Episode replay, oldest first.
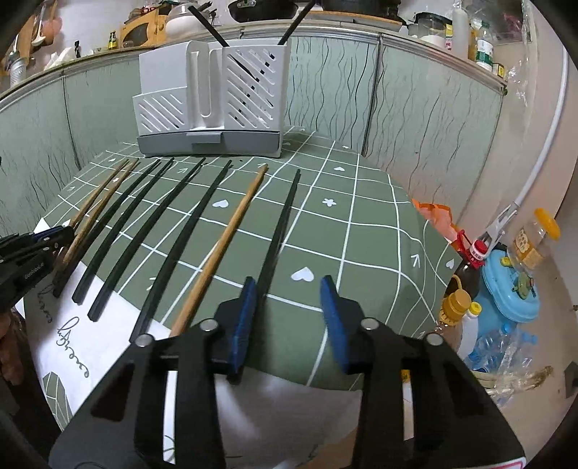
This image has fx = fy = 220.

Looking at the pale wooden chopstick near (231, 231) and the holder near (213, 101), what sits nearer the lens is the pale wooden chopstick.
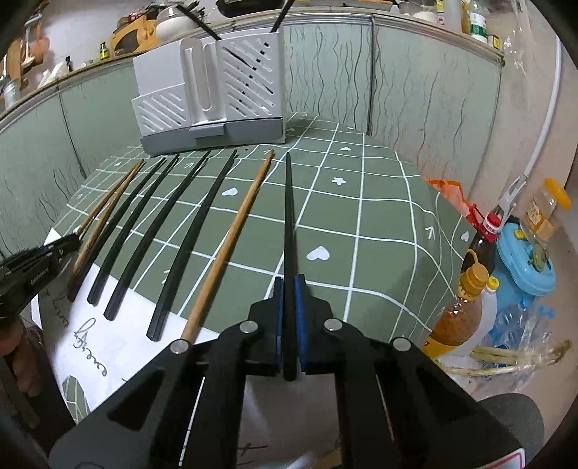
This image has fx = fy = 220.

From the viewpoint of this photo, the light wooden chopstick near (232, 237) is 164 millimeters away.
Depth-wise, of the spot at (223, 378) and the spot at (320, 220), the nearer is the spot at (223, 378).
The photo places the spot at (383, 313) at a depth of 122 millimeters.
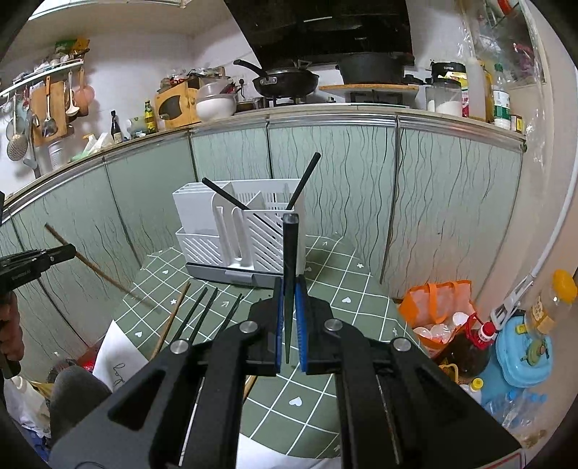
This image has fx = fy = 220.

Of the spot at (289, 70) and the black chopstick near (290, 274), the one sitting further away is the spot at (289, 70).
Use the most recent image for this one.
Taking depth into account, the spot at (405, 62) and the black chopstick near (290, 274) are 963 millimeters apart.
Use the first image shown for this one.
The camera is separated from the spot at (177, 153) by 298 millimeters.
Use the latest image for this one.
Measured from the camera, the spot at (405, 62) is 593 millimeters away.
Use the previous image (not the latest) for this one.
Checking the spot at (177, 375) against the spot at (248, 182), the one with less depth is the spot at (177, 375).
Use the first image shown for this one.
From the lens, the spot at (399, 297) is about 149 millimeters away.
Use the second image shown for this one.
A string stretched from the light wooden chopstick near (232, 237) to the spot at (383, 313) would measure 119 millimeters.
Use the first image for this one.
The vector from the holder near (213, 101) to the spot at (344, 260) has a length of 263 millimeters.
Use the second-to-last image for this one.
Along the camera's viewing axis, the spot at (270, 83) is 240 millimeters out.
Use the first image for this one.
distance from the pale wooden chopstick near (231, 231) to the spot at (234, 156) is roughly 169 millimeters
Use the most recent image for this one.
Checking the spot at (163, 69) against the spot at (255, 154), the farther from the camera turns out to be the spot at (163, 69).
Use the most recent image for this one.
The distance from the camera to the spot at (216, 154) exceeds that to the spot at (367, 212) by 200 millimeters.
